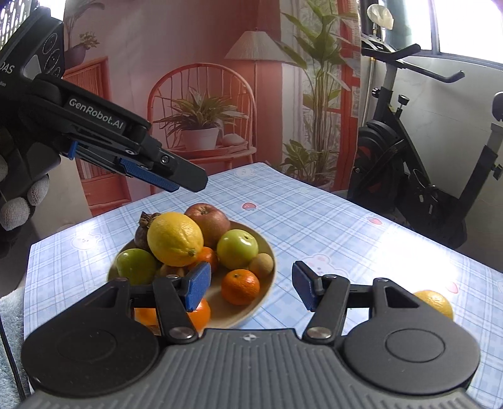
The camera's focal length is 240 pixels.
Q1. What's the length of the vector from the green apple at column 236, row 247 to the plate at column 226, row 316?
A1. approximately 2.8 in

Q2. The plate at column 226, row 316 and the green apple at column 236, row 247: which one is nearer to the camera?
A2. the plate

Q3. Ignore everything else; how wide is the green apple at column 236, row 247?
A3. approximately 1.8 in

